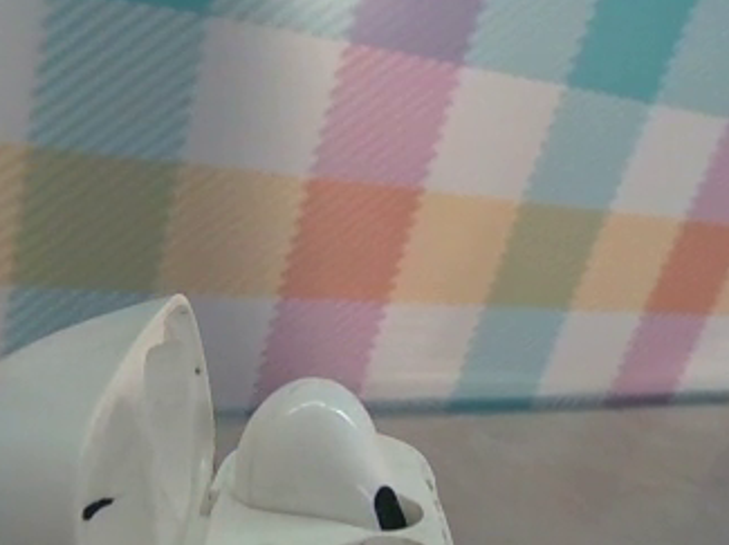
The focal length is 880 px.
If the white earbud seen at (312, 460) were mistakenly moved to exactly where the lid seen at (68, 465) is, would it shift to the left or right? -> left
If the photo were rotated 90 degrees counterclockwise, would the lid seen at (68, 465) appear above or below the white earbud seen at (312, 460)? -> below
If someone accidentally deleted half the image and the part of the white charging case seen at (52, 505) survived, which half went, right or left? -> right
